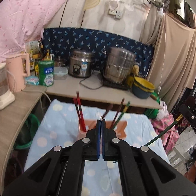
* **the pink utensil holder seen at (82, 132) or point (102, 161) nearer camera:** The pink utensil holder seen at (82, 132)
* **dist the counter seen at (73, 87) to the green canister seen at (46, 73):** 246 mm
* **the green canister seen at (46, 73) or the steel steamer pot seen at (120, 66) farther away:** The steel steamer pot
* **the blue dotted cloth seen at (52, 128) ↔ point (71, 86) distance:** 407 mm
